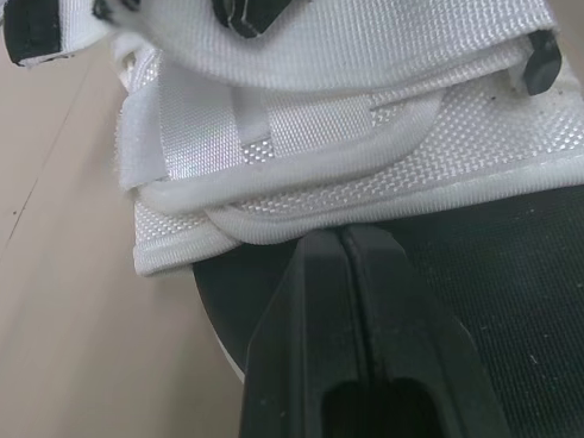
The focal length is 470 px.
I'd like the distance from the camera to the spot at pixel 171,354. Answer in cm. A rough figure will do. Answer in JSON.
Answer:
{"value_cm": 13}
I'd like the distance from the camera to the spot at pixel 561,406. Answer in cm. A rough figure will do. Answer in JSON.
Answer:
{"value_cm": 7}
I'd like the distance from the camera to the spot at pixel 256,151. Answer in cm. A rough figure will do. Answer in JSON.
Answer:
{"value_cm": 10}
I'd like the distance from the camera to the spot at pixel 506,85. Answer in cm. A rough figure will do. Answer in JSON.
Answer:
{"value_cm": 9}
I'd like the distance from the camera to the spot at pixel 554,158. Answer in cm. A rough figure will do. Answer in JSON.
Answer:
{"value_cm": 9}
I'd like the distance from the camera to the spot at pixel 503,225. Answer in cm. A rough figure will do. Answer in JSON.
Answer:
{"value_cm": 9}
